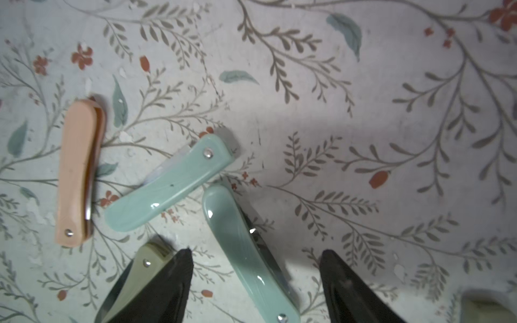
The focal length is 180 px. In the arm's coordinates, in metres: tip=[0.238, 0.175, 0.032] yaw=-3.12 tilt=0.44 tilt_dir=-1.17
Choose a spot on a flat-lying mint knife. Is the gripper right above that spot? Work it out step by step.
Flat-lying mint knife: at (244, 246)
Going straight down, the gripper lands at: (263, 240)
Gap right in the image: about -0.010 m
Gap up in the image: about 0.001 m
Image right, in the arm's axes = (cos(yaw), sin(yaw)) = (cos(-3.12), sin(-3.12)) = (-1.000, -0.022)
Image up, in the arm's axes = (-sin(yaw), cos(yaw)) = (0.022, -1.000)
Move = gap right * image right + gap up * image up = -0.010 * (-1.000, -0.022) + 0.001 * (0.022, -1.000) = (0.010, -0.001) m
New position = tip + move = (0.238, 0.175) + (0.010, -0.001) = (0.248, 0.174) m
Length of the move = sqrt(0.010^2 + (-0.001)^2) = 0.010 m
Lined up (within 0.02 m)? 0.010 < 0.02, so yes
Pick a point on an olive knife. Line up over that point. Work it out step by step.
Olive knife: at (143, 268)
Going straight down, the gripper lands at: (263, 240)
Gap right in the image: about -0.080 m
Gap up in the image: about -0.021 m
Image right, in the arm's axes = (cos(yaw), sin(yaw)) = (cos(-3.12), sin(-3.12)) = (-1.000, -0.022)
Image up, in the arm's axes = (-sin(yaw), cos(yaw)) = (0.022, -1.000)
Move = gap right * image right + gap up * image up = -0.080 * (-1.000, -0.022) + (-0.021) * (0.022, -1.000) = (0.080, 0.023) m
New position = tip + move = (0.238, 0.175) + (0.080, 0.023) = (0.318, 0.198) m
Length of the move = sqrt(0.080^2 + 0.023^2) = 0.083 m
Lined up before the move (within 0.02 m)? 0.083 >= 0.02, so no
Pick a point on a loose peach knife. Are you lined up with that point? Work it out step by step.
Loose peach knife: at (76, 173)
Going straight down, the gripper lands at: (263, 240)
Gap right in the image: about -0.127 m
Gap up in the image: about 0.039 m
Image right, in the arm's axes = (cos(yaw), sin(yaw)) = (cos(-3.12), sin(-3.12)) = (-1.000, -0.022)
Image up, in the arm's axes = (-sin(yaw), cos(yaw)) = (0.022, -1.000)
Move = gap right * image right + gap up * image up = -0.127 * (-1.000, -0.022) + 0.039 * (0.022, -1.000) = (0.128, -0.036) m
New position = tip + move = (0.238, 0.175) + (0.128, -0.036) = (0.366, 0.139) m
Length of the move = sqrt(0.128^2 + (-0.036)^2) = 0.133 m
Lined up (within 0.02 m)? 0.133 >= 0.02, so no
